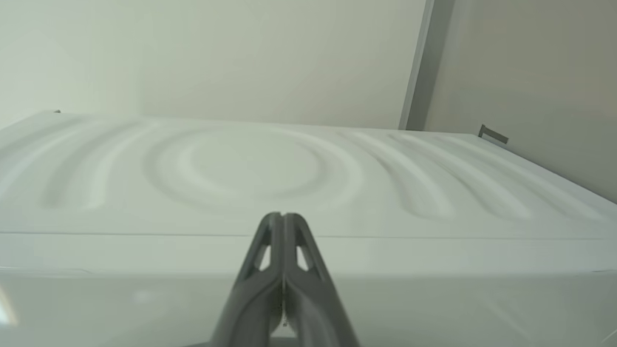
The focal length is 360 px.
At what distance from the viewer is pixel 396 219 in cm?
38.3

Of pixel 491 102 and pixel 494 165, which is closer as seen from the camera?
pixel 494 165

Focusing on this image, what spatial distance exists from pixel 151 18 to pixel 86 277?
25.58 inches

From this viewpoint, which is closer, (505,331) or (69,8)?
(505,331)

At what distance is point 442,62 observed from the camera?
918 mm

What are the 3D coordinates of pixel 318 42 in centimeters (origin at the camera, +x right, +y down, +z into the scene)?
(2.0, -28.3, 80.4)

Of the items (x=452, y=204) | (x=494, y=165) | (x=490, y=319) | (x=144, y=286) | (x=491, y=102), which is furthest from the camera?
(x=491, y=102)

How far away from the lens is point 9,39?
67.7 cm

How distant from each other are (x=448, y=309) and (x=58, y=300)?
30.9cm

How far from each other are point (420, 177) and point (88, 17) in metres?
0.700

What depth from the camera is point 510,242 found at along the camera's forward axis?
0.366 metres

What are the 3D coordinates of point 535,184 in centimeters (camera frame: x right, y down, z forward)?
(30.4, 1.5, 52.1)

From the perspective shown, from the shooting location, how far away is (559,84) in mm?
590

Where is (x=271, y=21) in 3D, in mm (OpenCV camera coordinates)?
(-80, -322, 774)

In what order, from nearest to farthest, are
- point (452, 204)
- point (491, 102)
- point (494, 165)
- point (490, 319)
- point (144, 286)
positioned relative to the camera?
point (144, 286), point (490, 319), point (452, 204), point (494, 165), point (491, 102)

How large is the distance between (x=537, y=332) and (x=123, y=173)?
43.3 centimetres

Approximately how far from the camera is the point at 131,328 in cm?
26.4

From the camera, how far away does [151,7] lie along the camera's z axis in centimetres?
72.2

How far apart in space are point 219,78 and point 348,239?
1.921 feet

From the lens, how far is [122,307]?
256 millimetres

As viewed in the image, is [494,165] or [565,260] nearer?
[565,260]

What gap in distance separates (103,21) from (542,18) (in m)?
0.803

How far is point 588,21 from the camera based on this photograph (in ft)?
1.815
